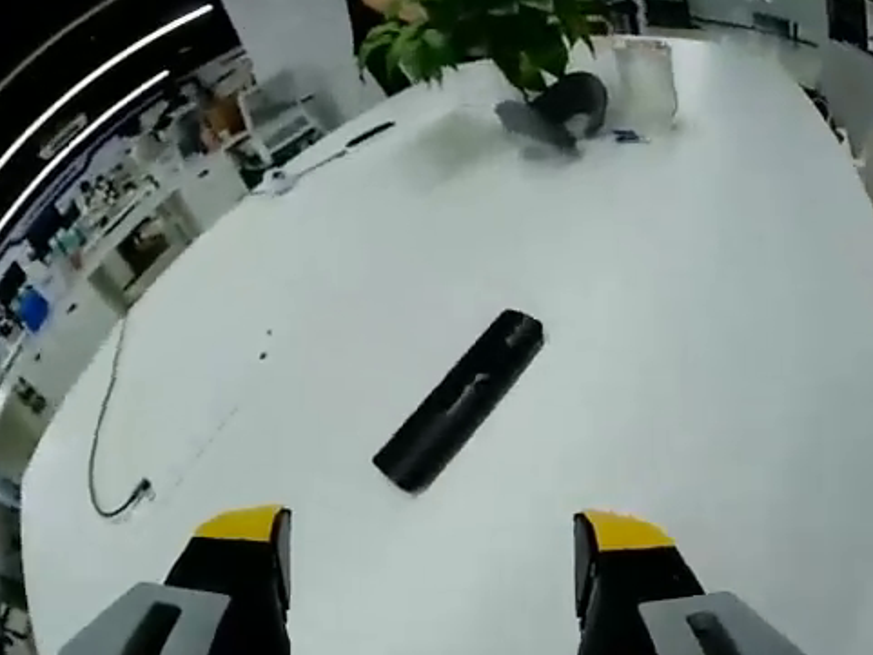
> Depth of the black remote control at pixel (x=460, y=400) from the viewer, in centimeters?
25.1 cm
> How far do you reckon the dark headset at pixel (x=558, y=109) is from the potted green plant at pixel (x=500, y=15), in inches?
6.4 in
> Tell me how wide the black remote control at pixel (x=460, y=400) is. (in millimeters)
39 mm
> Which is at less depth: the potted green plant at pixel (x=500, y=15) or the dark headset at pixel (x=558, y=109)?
the potted green plant
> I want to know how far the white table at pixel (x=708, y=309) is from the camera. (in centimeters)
23.8 cm
